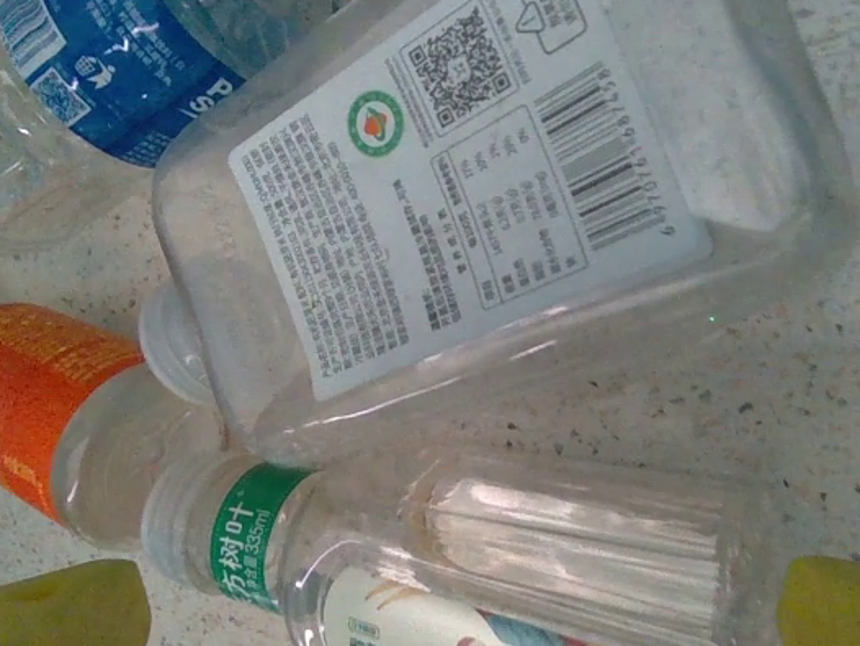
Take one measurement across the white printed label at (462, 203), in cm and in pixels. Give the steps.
Physical size ≈ 5.8 cm
Edges: (391, 40), (513, 320)
Apparent size = √((513 − 391)² + (320 − 40)²) = 305 px
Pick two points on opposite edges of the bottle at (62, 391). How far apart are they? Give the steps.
Physical size ≈ 5.2 cm
Edges: (1, 486), (101, 331)
Apparent size = √((101 − 1)² + (486 − 331)²) = 184 px
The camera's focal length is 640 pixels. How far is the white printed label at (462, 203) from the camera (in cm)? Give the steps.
Depth = focal length × physical size ÷ apparent size = 640 × 5.8 ÷ 305 = 12.2 cm
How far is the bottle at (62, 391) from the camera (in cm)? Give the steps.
Depth = focal length × physical size ÷ apparent size = 640 × 5.2 ÷ 184 = 18.1 cm
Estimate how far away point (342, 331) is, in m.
0.14
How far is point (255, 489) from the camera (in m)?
0.17
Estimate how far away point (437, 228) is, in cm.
12.5
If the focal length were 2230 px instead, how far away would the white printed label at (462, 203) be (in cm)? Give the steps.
Depth = focal length × physical size ÷ apparent size = 2230 × 5.8 ÷ 305 = 42.4 cm
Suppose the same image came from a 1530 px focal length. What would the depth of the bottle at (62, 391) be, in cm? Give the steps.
Depth = focal length × physical size ÷ apparent size = 1530 × 5.2 ÷ 184 = 43.2 cm
